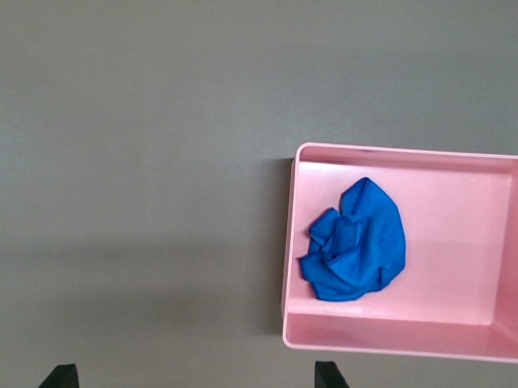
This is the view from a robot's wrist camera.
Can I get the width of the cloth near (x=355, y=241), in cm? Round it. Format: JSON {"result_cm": 16}
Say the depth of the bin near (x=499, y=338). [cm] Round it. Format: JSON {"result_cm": 53}
